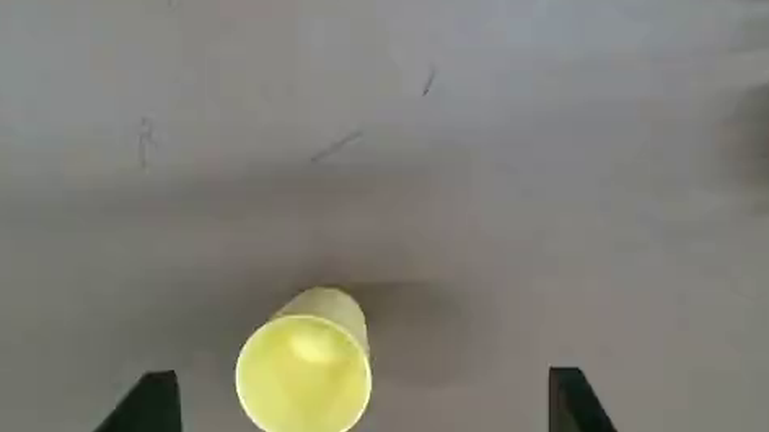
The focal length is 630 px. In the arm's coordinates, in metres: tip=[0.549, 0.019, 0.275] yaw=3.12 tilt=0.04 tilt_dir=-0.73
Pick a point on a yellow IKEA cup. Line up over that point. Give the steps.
Yellow IKEA cup: pixel (302, 367)
Spot straight below the gripper: (407, 198)
Gap right in the picture ≈ -0.069 m
Gap up in the picture ≈ -0.106 m
Picture right, in the arm's axes = (cos(yaw), sin(yaw)) = (cos(3.12), sin(3.12)) = (-1.000, 0.022)
Picture up, in the arm's axes = (-sin(yaw), cos(yaw)) = (-0.022, -1.000)
Move = gap right × picture right + gap up × picture up = -0.069 × (-1.000, 0.022) + (-0.106) × (-0.022, -1.000) = (0.071, 0.104) m
New position = tip + move = (0.549, 0.019) + (0.071, 0.104) = (0.620, 0.123) m
Length of the move = √(0.071² + 0.104²) = 0.126 m
Lined up before the move (within 0.02 m)? 0.126 ≥ 0.02, so no
